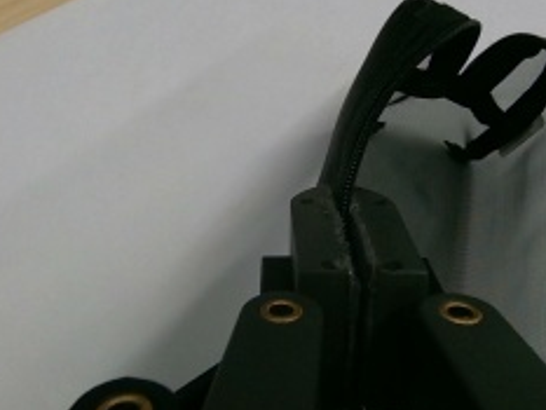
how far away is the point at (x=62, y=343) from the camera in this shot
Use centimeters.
around 16.7 centimeters

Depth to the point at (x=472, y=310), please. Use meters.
around 0.072 meters

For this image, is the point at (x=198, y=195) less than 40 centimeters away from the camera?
yes

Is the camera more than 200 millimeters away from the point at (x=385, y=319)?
no

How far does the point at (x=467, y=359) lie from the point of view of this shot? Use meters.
around 0.062 meters

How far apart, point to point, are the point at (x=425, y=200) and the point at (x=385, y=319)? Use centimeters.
around 13.8 centimeters

